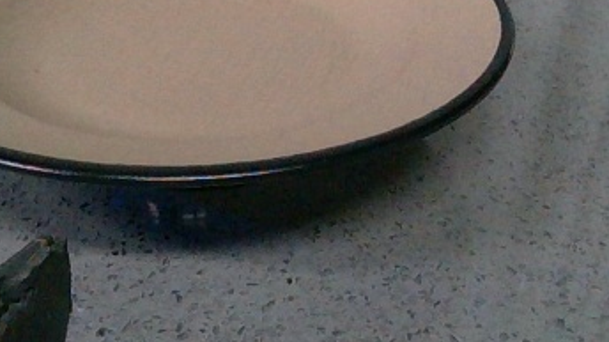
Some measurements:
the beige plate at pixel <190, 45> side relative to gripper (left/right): Left.
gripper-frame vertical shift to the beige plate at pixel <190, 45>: 0.057 meters down.
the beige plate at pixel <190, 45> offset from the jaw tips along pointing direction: 0.188 meters.
